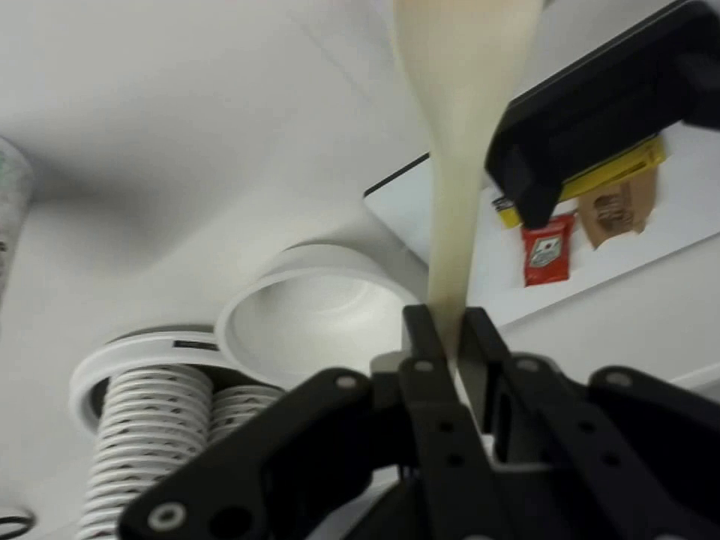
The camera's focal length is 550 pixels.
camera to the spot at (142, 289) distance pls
Maybe 42.8 cm.
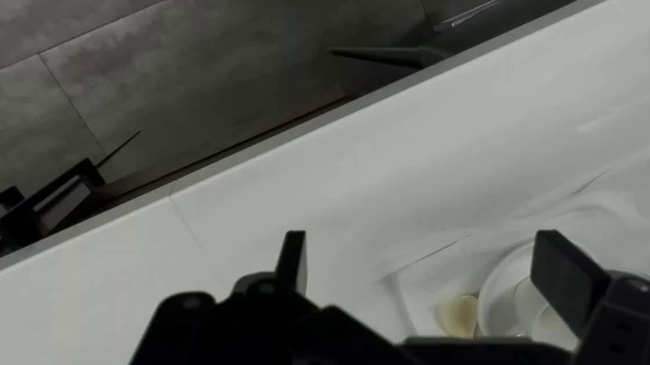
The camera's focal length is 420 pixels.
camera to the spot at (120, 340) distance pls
Maybe 33.5 cm.
